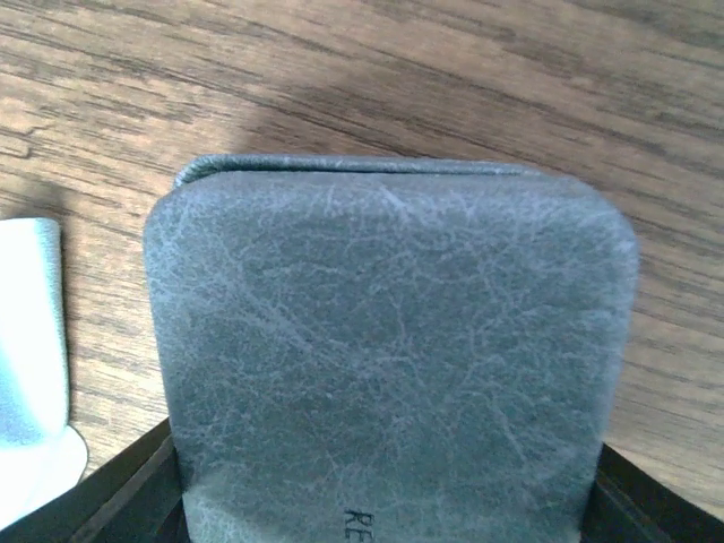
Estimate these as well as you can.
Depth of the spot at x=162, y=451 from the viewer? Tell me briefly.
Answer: From the lens, the spot at x=162, y=451 is about 68mm away.
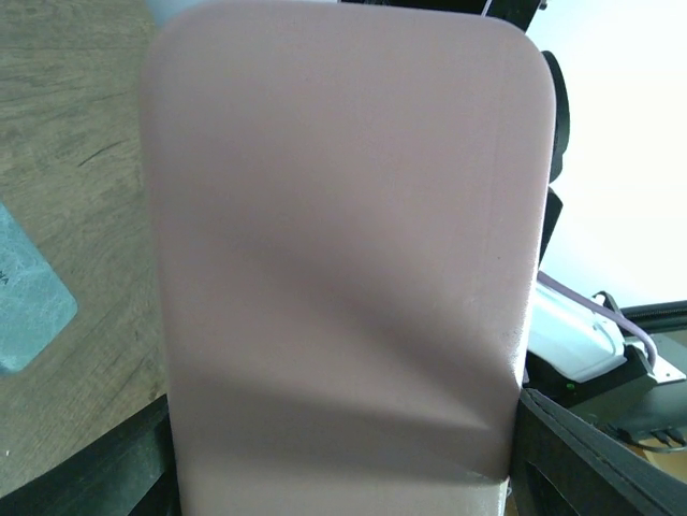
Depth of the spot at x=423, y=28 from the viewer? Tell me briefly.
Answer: From the lens, the spot at x=423, y=28 is about 70mm away.
